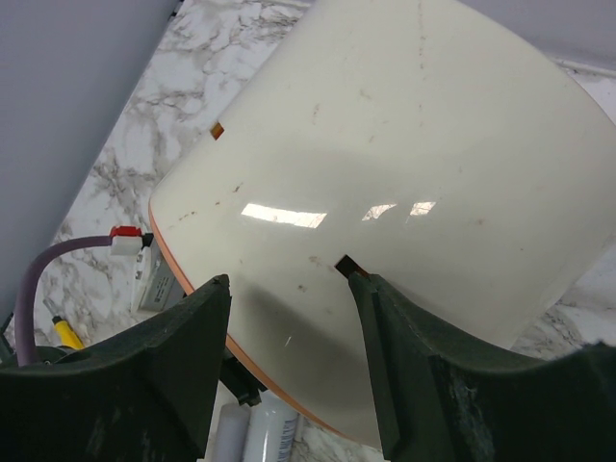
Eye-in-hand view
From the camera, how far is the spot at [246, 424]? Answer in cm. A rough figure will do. 41
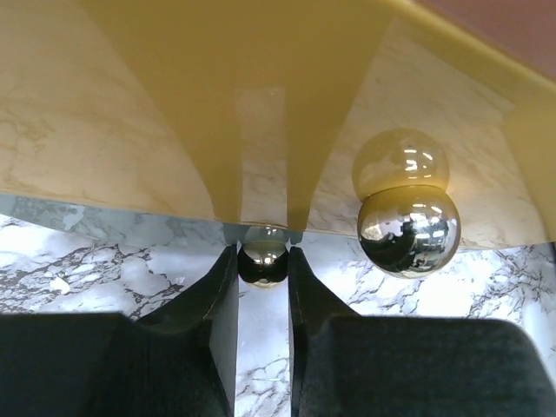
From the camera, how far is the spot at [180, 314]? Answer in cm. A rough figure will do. 8
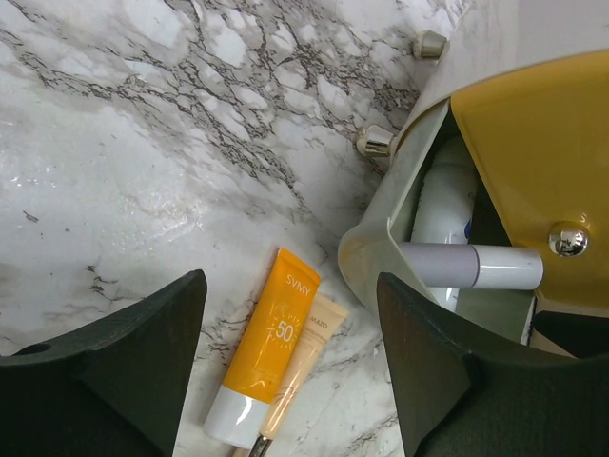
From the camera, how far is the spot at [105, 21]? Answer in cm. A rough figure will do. 18
